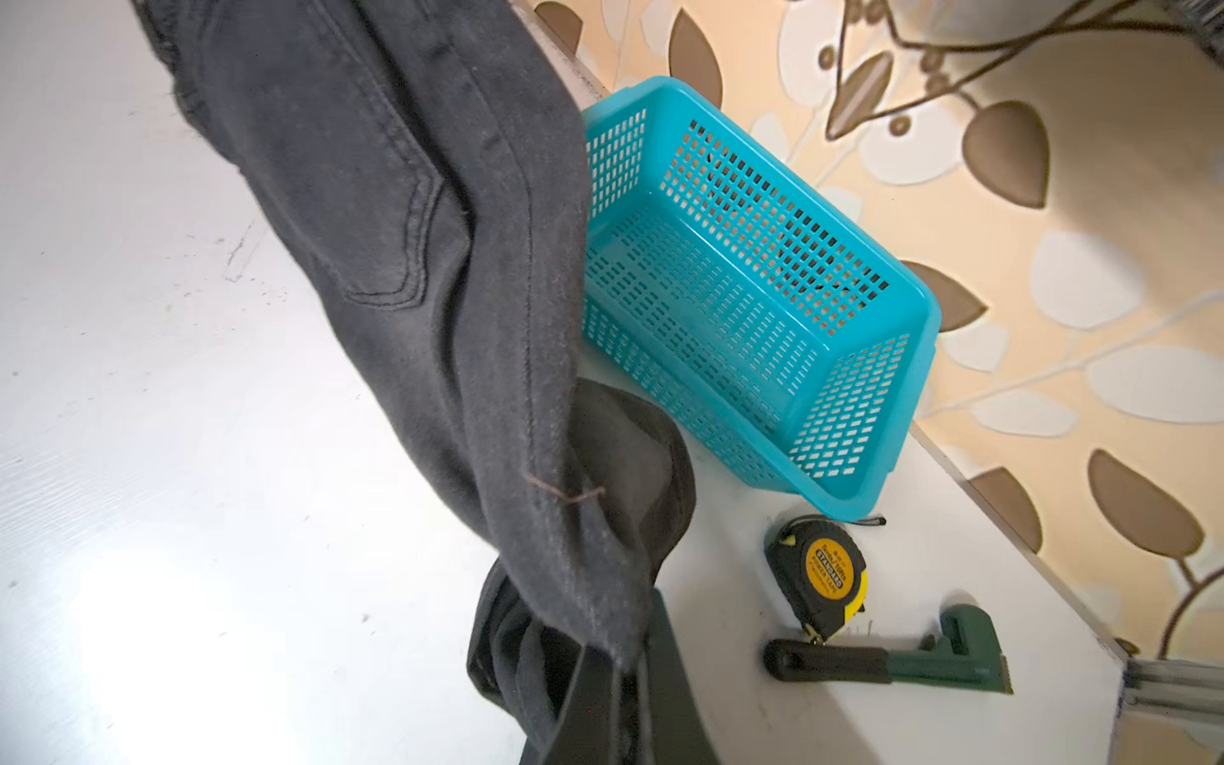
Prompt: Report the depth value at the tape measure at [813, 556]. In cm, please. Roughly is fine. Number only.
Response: 34

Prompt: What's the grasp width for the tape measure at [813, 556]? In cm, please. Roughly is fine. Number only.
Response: 7

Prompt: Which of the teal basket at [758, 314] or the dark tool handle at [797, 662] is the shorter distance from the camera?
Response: dark tool handle

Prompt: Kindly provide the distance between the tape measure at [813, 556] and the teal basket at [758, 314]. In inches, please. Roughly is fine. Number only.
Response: 9

